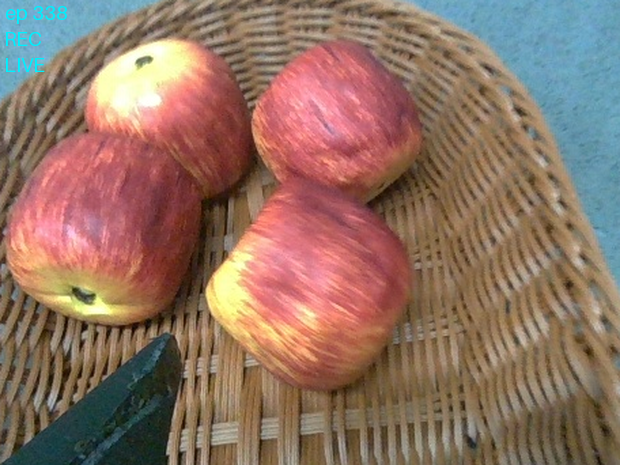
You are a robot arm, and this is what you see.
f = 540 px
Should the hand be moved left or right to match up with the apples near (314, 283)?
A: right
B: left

B

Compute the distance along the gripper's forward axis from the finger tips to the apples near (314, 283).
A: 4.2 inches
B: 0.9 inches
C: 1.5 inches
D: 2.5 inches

D

